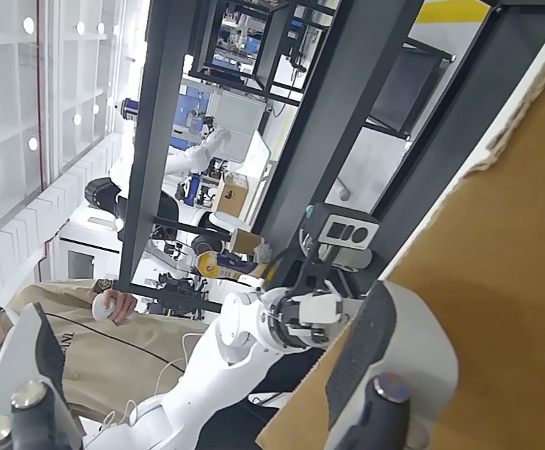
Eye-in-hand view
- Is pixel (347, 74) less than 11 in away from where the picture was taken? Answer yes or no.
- No
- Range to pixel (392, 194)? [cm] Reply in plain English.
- The range from the camera to pixel (392, 194) is 104.3 cm.
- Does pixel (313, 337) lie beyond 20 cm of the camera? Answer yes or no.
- Yes
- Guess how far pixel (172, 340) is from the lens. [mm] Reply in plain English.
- The distance between the lens and pixel (172, 340) is 791 mm.
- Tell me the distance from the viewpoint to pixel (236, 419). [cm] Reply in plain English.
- Seen from the camera, pixel (236, 419) lies at a depth of 80.0 cm.
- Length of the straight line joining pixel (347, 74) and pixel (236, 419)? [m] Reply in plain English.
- The Euclidean distance from pixel (347, 74) to pixel (236, 419) measures 0.830 m.
